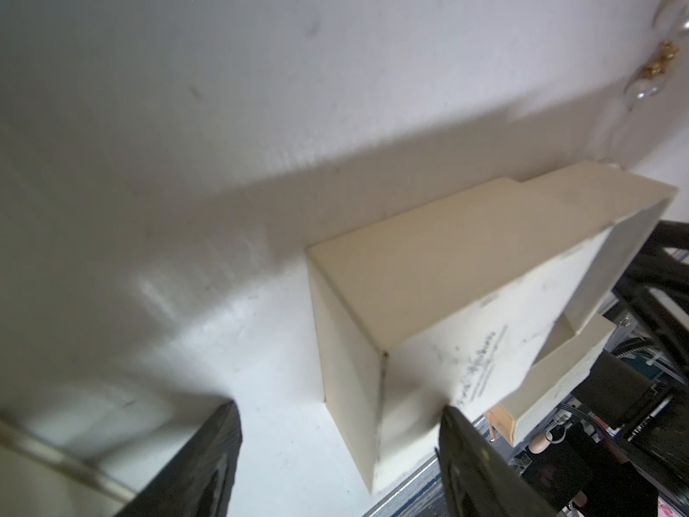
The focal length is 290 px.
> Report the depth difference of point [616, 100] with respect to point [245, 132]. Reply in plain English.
Depth-wise, point [616, 100] exceeds point [245, 132] by 5.8 centimetres.
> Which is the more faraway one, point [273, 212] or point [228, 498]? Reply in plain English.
Comparing how far point [273, 212] and point [228, 498] are from the camera, the farther is point [228, 498].
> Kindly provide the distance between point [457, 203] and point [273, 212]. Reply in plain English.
The vector from point [457, 203] to point [273, 212] has a length of 5.5 centimetres.
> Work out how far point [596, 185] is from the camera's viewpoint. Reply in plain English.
From where the picture was taken, point [596, 185] is about 9.6 centimetres away.
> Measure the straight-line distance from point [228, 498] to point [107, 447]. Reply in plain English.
Between point [228, 498] and point [107, 447], the distance is 3.7 centimetres.
